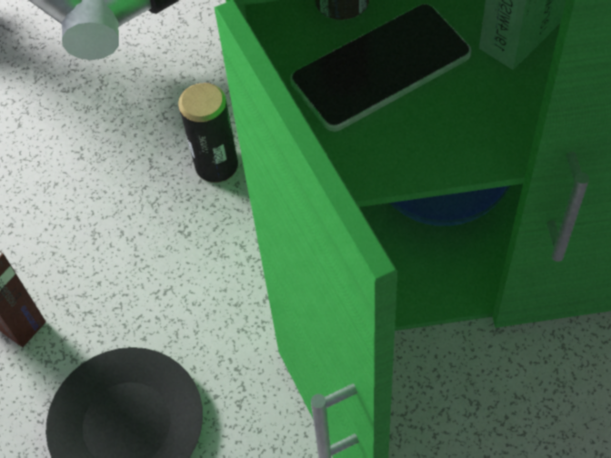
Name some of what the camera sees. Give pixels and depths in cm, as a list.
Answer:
- can (209, 132): 118.5 cm
- phone (379, 66): 98.5 cm
- plate (125, 408): 113.8 cm

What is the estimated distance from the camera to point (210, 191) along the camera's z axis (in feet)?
4.18

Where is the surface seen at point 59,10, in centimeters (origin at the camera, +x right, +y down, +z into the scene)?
(-28.6, -25.5, 123.8)

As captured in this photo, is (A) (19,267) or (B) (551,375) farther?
(A) (19,267)

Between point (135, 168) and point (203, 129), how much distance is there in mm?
155

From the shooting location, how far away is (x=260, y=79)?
64.8 cm

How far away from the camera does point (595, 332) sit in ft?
3.80

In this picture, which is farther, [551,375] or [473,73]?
[551,375]

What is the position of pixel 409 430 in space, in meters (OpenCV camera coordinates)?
(0.109, 0.211, 1.113)

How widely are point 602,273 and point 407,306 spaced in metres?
0.21

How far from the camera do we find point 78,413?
1.14 metres

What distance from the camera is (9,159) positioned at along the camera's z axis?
1.31 m

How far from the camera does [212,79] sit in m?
1.36

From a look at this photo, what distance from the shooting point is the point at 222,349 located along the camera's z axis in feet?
3.84

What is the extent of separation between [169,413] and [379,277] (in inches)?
24.01

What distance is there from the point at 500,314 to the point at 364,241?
580 mm

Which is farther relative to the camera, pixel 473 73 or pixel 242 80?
pixel 473 73

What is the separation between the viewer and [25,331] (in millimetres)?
1169
